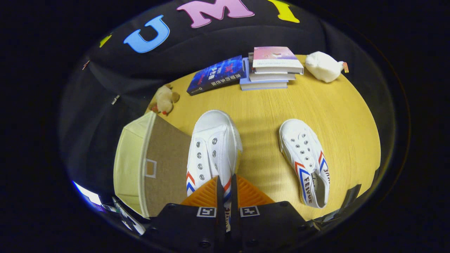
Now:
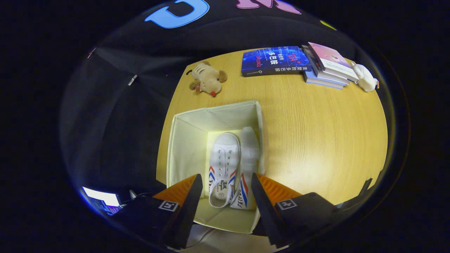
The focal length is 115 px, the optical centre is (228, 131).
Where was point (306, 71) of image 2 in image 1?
[240, 78]
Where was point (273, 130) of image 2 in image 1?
hidden
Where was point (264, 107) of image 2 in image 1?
hidden
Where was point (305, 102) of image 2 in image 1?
[236, 109]
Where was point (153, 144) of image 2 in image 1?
hidden
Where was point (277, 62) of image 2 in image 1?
[213, 76]
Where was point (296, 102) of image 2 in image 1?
[227, 111]
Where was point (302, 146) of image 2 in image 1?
hidden
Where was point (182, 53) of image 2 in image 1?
[154, 77]
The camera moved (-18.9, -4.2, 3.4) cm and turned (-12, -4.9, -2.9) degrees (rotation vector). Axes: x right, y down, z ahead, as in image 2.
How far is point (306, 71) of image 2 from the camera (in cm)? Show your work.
Same point in image 1: (240, 78)
Lens distortion: too large to triangulate
Estimated depth: about 28.7 cm
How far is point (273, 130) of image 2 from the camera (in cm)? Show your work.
Same point in image 1: hidden, so can't triangulate
Estimated depth: about 32.9 cm
